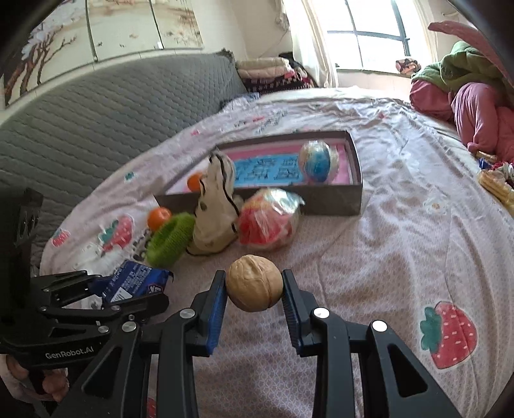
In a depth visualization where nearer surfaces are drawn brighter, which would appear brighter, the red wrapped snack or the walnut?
the walnut

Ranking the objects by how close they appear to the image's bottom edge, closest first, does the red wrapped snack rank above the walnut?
no

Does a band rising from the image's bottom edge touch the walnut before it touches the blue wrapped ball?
yes

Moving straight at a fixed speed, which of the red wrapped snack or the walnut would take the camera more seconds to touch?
the red wrapped snack

